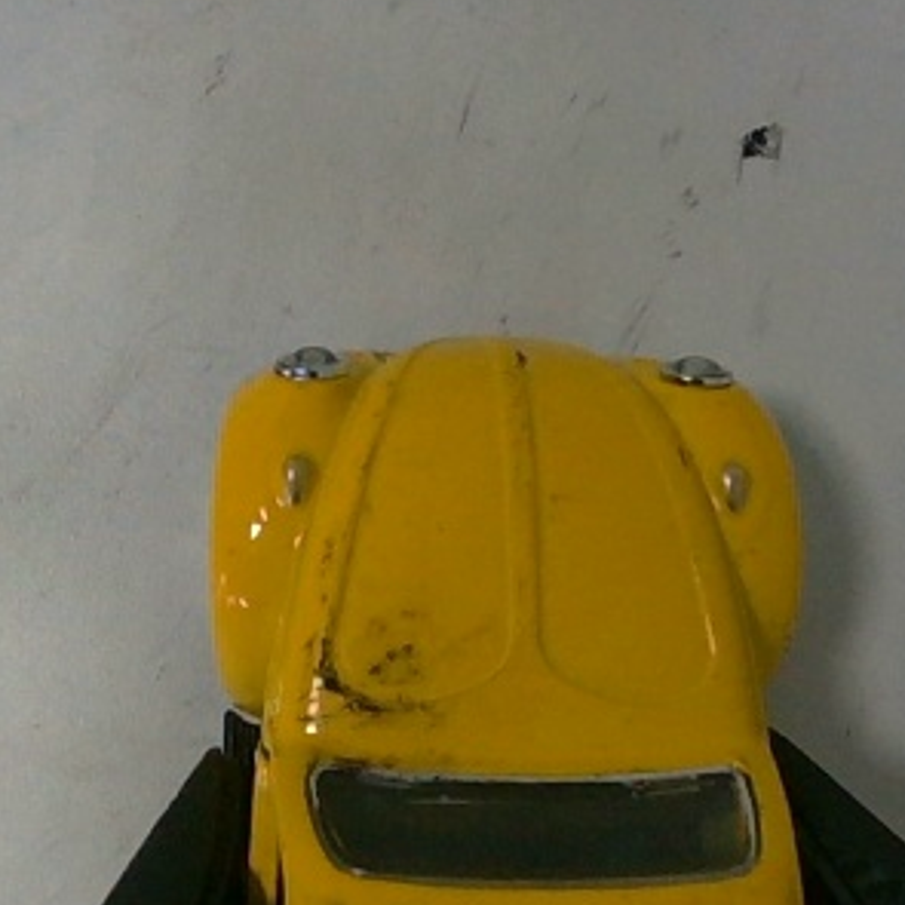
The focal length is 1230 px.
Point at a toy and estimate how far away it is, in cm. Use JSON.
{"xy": [510, 559], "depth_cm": 8.7}
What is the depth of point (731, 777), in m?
0.08
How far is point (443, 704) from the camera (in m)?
0.08
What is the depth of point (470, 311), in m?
0.12
